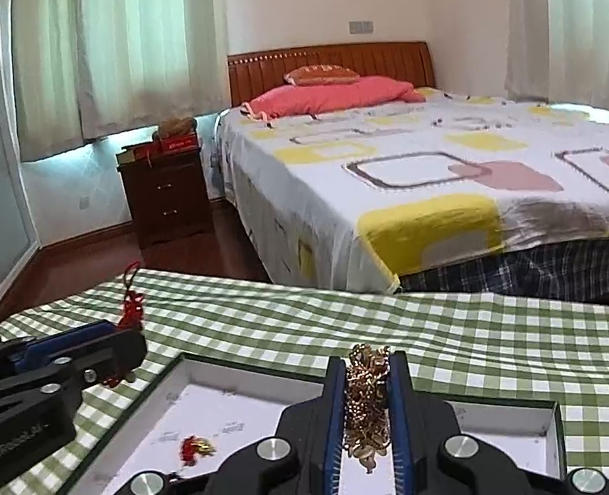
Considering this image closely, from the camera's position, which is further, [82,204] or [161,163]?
[82,204]

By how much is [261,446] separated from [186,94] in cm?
245.1

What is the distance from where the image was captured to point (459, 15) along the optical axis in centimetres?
216.7

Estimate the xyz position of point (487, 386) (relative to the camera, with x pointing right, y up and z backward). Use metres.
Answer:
(0.149, -0.115, -0.304)

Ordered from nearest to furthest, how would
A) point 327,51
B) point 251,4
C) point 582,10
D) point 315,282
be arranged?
1. point 315,282
2. point 582,10
3. point 251,4
4. point 327,51

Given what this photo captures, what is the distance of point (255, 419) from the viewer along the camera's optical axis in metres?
0.32

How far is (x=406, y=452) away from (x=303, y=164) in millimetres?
796

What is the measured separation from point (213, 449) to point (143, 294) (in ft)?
1.24

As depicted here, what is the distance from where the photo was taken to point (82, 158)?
7.298 ft

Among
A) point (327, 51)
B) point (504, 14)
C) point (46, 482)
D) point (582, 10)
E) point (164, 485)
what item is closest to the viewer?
point (164, 485)

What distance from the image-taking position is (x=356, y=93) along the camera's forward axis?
81.60 inches

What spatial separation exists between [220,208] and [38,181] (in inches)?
48.31

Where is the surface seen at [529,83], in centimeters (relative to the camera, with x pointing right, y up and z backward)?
(106.9, 82.9, -169.5)

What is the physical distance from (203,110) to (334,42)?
95.8cm

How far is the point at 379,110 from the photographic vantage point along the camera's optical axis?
1.80 meters

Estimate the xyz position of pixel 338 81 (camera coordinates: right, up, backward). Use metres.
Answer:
(0.166, 0.904, -2.126)

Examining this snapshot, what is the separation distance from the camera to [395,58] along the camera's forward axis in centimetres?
254.0

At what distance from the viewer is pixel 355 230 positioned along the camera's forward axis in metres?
0.52

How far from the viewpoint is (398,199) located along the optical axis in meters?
0.59

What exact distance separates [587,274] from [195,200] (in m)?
1.93

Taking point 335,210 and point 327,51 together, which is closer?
point 335,210

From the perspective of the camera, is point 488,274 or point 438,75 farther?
point 438,75

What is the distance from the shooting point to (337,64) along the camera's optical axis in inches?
96.59
